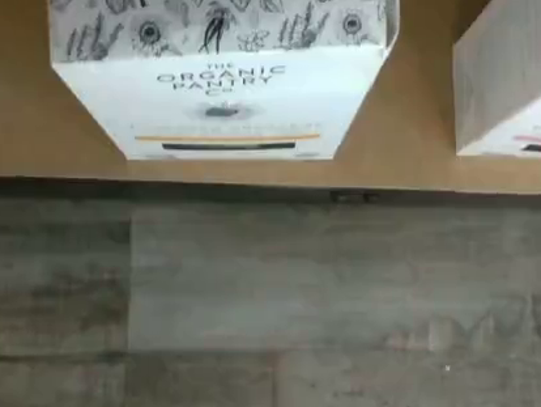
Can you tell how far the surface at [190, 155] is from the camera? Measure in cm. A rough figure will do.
I'd estimate 44 cm.

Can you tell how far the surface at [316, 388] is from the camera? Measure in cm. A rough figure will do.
I'd estimate 51 cm.

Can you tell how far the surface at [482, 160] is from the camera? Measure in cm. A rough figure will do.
I'd estimate 46 cm.

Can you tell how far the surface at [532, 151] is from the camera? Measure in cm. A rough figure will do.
I'd estimate 43 cm.

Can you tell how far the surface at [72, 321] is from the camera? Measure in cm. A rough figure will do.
I'd estimate 51 cm.

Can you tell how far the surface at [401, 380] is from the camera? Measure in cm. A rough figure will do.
I'd estimate 51 cm.

